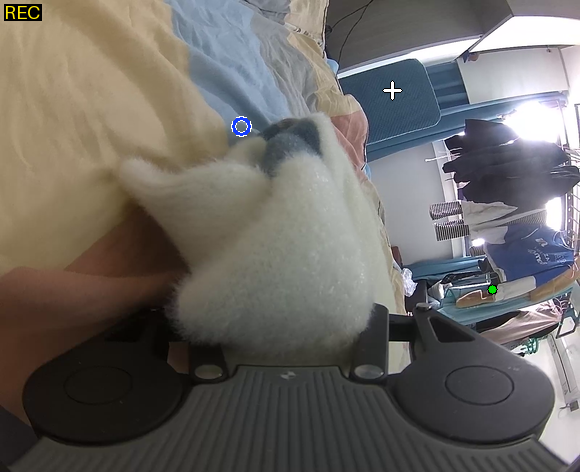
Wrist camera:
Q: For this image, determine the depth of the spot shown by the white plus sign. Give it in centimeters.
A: around 119.9cm
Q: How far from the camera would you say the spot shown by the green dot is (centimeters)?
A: around 118.6cm
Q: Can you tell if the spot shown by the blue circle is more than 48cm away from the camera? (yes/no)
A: no
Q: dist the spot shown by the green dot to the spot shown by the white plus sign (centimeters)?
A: around 120.2cm
